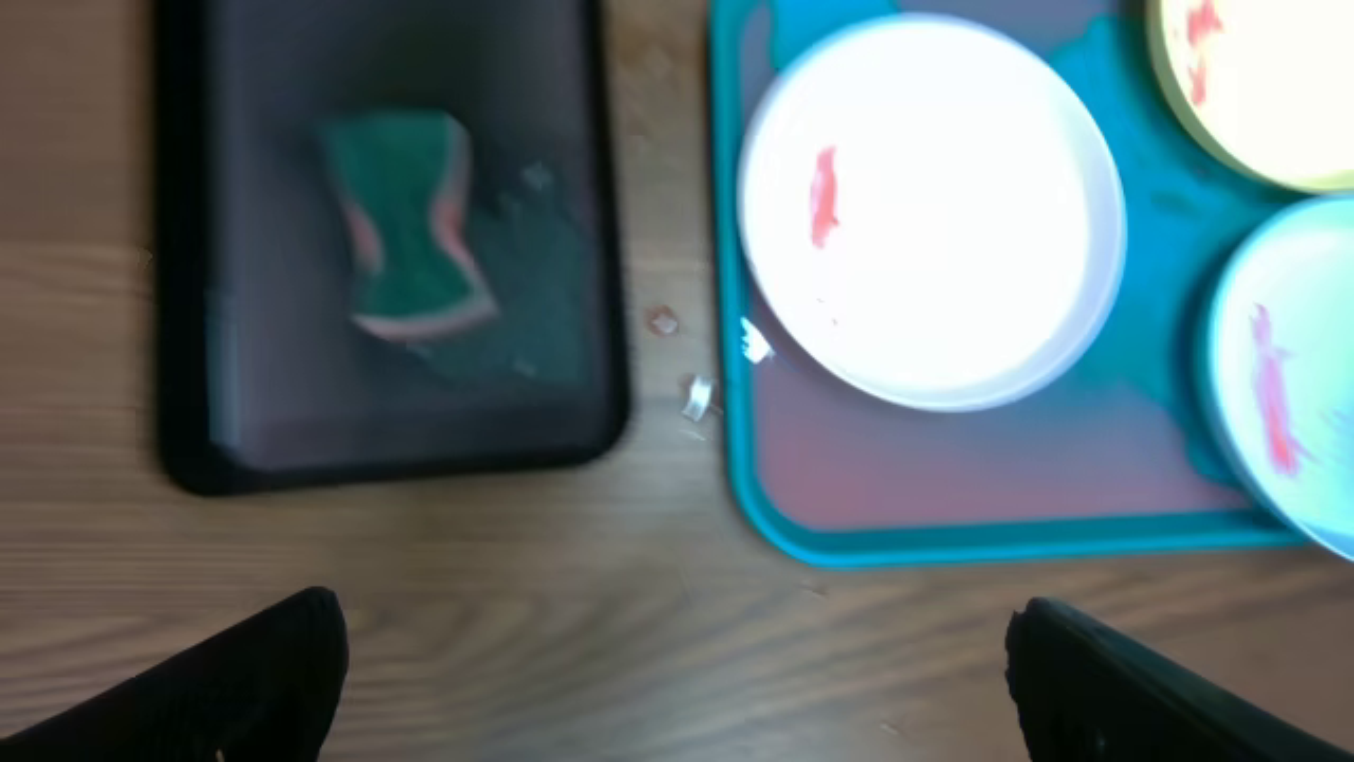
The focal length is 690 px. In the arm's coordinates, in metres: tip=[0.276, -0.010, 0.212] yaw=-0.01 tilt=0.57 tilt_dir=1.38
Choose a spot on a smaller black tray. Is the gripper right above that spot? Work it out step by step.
Smaller black tray: pixel (381, 424)
Going straight down, the gripper lands at: (622, 509)
Offset right in the picture: about -0.106 m
Offset up in the picture: about 0.038 m
Picture right, in the arm's axes = (cos(yaw), sin(yaw)) = (cos(-0.01), sin(-0.01)) = (1.000, -0.010)
Picture up, in the arm's axes = (-sin(yaw), cos(yaw)) = (0.010, 1.000)
Move = offset right * picture right + offset up * picture up = -0.106 * (1.000, -0.010) + 0.038 * (0.010, 1.000) = (-0.106, 0.039) m
Target = tip + move = (0.276, -0.010) + (-0.106, 0.039) = (0.170, 0.029) m
Length of the move = sqrt((-0.106)^2 + 0.039^2) = 0.113 m
Lined up (within 0.02 m)? 0.113 >= 0.02, so no
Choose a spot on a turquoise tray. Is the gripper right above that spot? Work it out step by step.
Turquoise tray: pixel (955, 477)
Going straight down, the gripper lands at: (622, 509)
Offset right in the picture: about 0.160 m
Offset up in the picture: about 0.016 m
Picture right, in the arm's axes = (cos(yaw), sin(yaw)) = (cos(-0.01), sin(-0.01)) = (1.000, -0.010)
Picture up, in the arm's axes = (-sin(yaw), cos(yaw)) = (0.010, 1.000)
Move = offset right * picture right + offset up * picture up = 0.160 * (1.000, -0.010) + 0.016 * (0.010, 1.000) = (0.160, 0.014) m
Target = tip + move = (0.276, -0.010) + (0.160, 0.014) = (0.436, 0.004) m
Length of the move = sqrt(0.160^2 + 0.014^2) = 0.161 m
Lined up (within 0.02 m)? 0.161 >= 0.02, so no
